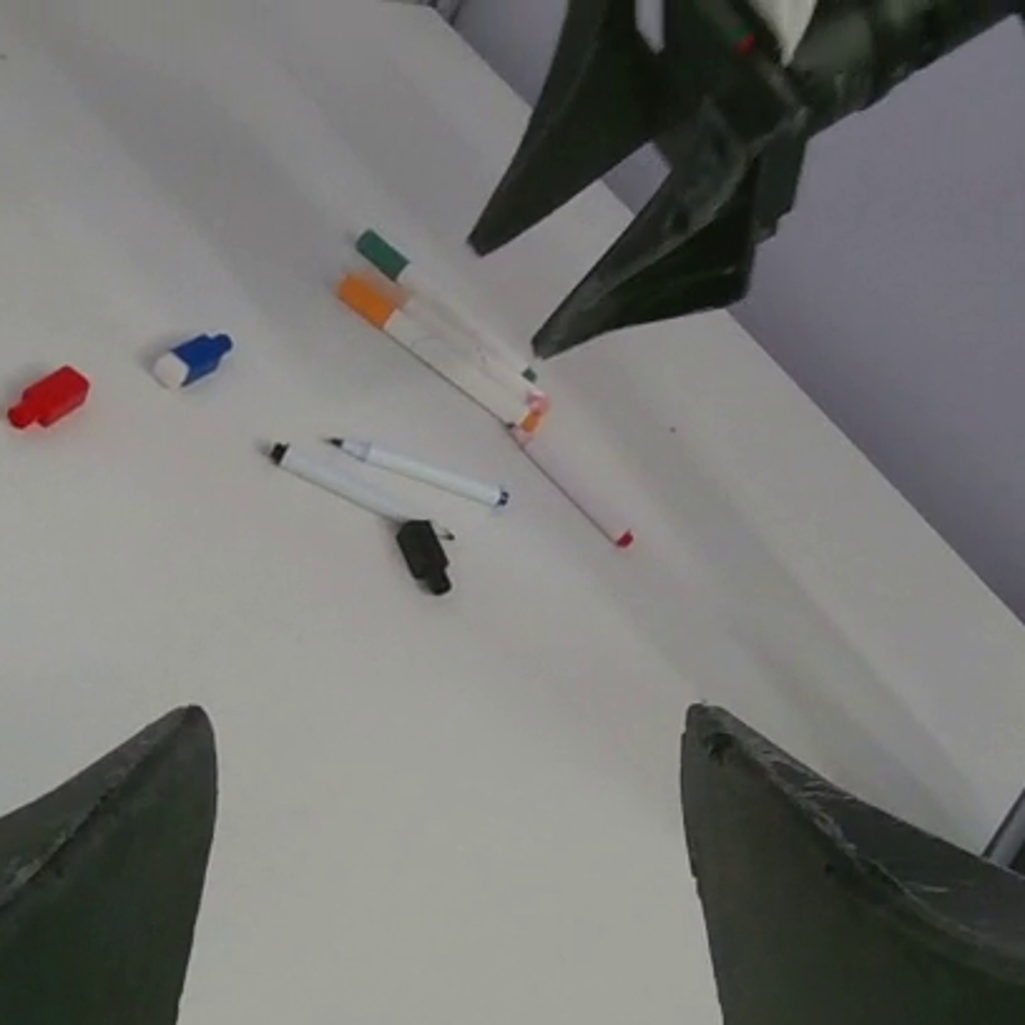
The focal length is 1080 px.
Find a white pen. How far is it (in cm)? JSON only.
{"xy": [455, 483], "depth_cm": 50.0}
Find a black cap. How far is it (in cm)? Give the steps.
Position in the image: (425, 558)
Edges: (408, 520), (441, 593)
Size in pixels = √((441 − 408)² + (593 − 520)²) = 80 px
Actual size ≈ 3.5 cm
Depth = focal length × actual size / size in pixels = 1080 × 3.5 / 80 = 47.2 cm
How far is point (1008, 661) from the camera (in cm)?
66.6
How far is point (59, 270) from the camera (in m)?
0.462
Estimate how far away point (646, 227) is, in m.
0.362
